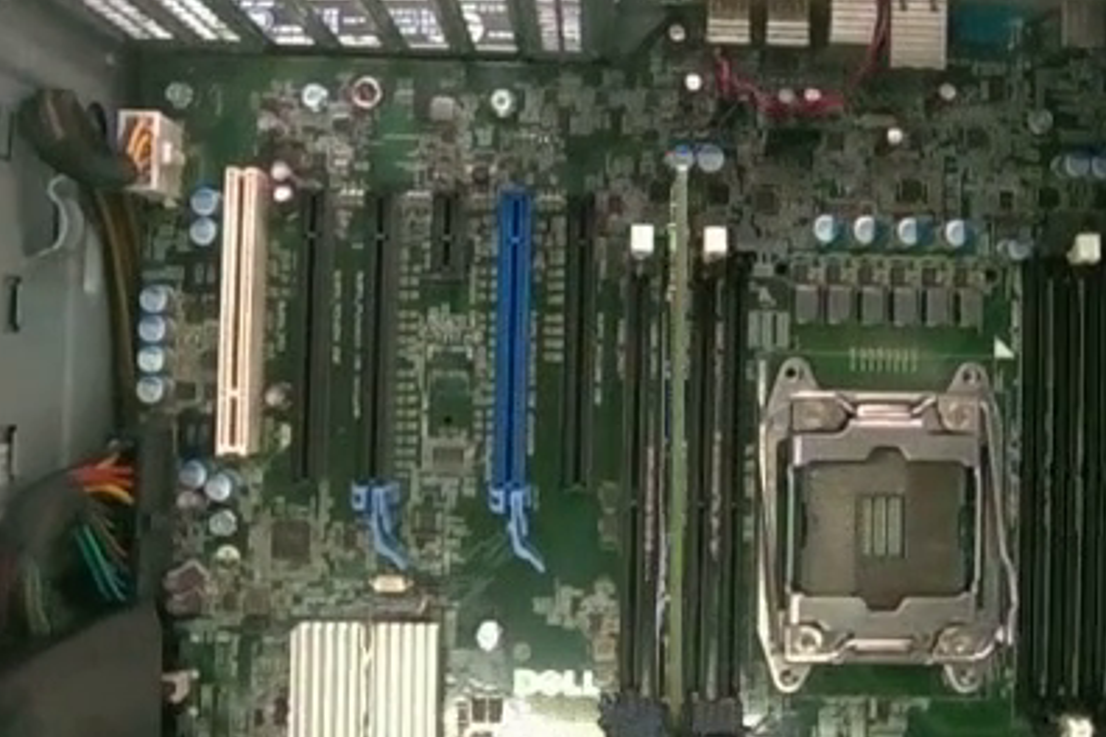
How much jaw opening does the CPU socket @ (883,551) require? 0.077 m
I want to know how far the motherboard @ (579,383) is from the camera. 0.336 m
